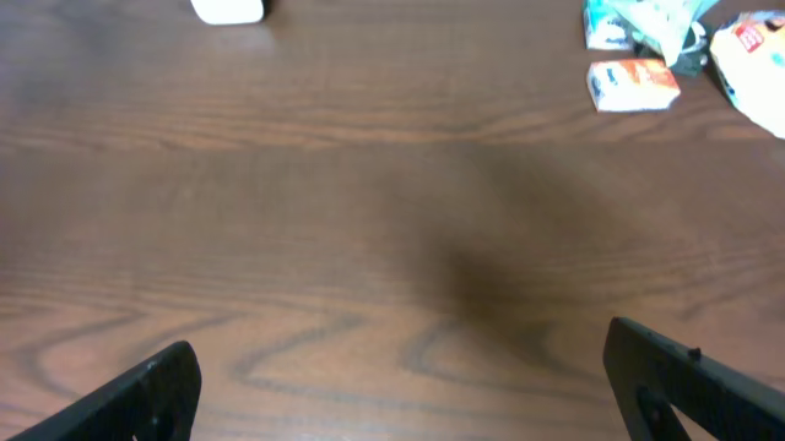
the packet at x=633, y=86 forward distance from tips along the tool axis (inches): 13.3
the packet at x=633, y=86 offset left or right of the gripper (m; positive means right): 0.239
